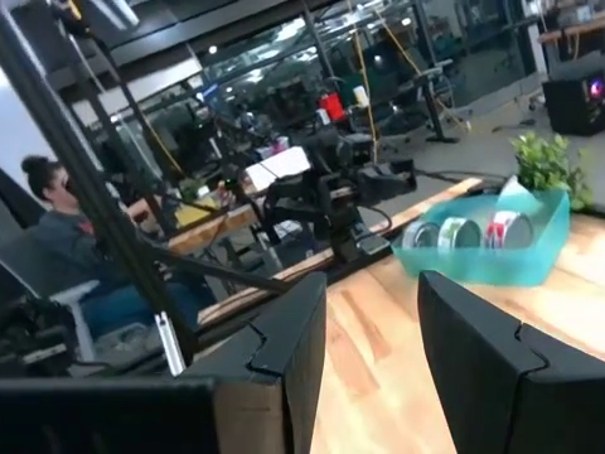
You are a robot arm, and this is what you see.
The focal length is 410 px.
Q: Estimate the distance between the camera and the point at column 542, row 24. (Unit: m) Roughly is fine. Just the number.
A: 3.6
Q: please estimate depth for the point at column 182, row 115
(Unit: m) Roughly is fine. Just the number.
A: 4.6
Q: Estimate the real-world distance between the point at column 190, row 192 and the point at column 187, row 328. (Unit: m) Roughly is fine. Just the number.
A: 1.7
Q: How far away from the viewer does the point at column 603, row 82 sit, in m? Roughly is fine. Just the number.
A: 3.0
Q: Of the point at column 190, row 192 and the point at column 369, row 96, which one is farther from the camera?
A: point at column 369, row 96
